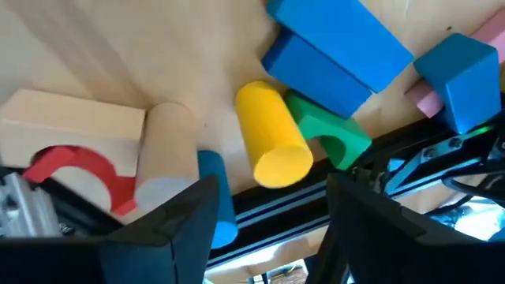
(1) I'm aiming for the green block at <346, 141>: left or right from here?
Solution: right
